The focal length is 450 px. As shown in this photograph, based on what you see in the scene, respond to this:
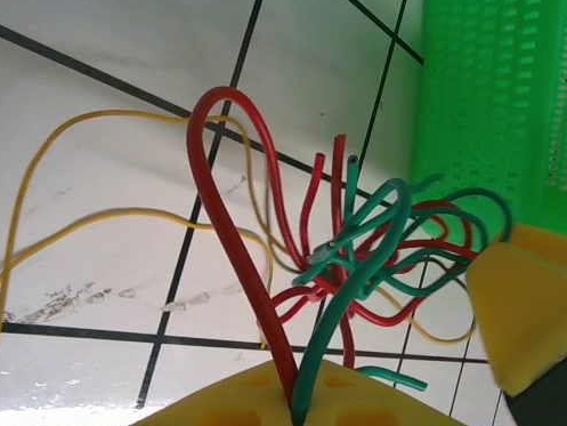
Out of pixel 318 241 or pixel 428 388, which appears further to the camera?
pixel 428 388

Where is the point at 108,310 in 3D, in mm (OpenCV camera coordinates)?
(-73, 41, 189)

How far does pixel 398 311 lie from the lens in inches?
12.63

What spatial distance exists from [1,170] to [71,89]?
1.51 inches

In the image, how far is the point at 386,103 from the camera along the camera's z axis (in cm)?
28.4

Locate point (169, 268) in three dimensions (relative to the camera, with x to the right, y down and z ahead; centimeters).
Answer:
(-5.1, 2.5, 20.4)

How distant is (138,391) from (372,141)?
0.625ft

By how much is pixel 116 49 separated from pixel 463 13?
0.198m

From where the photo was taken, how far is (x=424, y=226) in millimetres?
314

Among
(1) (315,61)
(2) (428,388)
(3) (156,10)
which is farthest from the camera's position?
(2) (428,388)

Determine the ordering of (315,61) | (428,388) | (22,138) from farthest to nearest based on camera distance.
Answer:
(428,388) > (315,61) > (22,138)

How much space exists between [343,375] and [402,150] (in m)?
0.240

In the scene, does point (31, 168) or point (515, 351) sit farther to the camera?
point (31, 168)

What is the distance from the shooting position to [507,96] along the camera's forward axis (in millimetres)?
233

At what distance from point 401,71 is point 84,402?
0.254 metres

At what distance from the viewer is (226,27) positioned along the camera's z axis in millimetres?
207

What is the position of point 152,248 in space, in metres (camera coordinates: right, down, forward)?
(-0.057, 0.015, 0.198)

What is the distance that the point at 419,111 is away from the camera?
299mm

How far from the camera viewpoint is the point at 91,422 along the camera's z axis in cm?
19.0

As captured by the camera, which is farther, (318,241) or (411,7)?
(411,7)

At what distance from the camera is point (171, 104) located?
195mm

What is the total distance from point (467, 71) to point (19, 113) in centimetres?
23.0

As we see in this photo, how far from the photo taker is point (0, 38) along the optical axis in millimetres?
154
